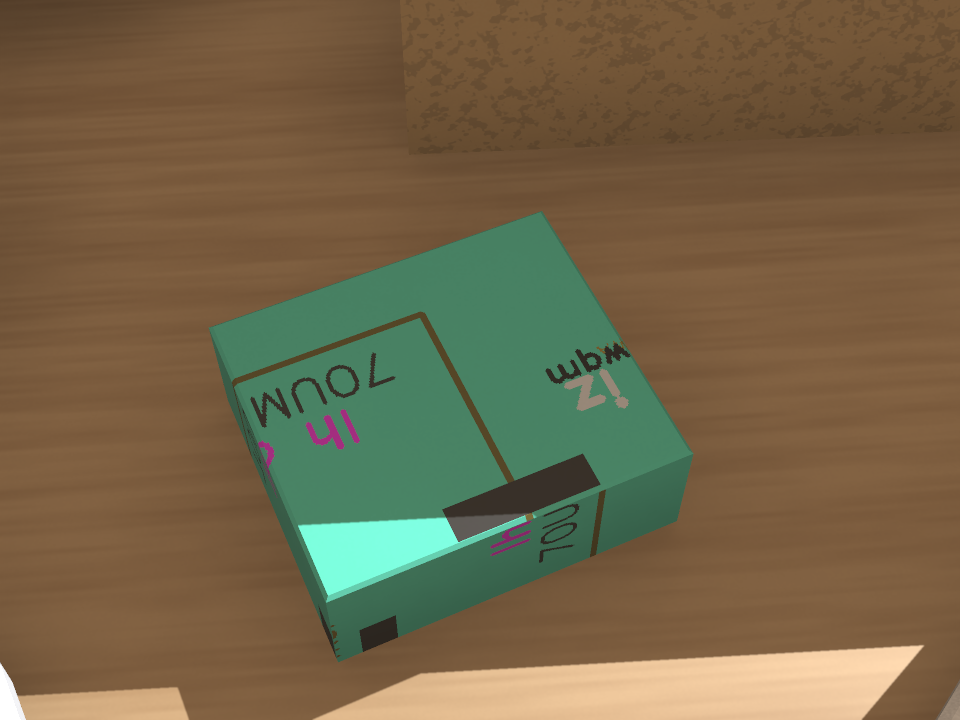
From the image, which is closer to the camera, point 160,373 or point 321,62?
point 160,373

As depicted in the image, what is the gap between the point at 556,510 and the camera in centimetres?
27.4

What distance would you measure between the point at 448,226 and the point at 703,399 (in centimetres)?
7.7

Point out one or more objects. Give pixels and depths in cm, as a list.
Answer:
- box (448, 430): 28.2 cm

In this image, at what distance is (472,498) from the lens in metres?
0.274

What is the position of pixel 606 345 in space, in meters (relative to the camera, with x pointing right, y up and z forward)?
(0.026, 0.003, 0.294)

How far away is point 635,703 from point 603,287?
103 mm

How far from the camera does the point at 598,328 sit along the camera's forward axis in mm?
297

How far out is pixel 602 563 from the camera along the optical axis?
299 millimetres

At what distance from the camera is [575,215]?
13.88 inches

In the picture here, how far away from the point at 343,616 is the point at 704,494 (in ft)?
0.282

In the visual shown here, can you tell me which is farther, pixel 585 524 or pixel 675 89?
pixel 675 89

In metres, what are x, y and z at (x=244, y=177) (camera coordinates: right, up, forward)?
(-0.059, 0.046, 0.359)

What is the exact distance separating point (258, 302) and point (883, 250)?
0.497 ft

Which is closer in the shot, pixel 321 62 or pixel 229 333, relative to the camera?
pixel 229 333

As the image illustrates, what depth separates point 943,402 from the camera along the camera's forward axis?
0.322 meters

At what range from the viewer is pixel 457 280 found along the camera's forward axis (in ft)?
0.996

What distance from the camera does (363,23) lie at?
1.284 ft
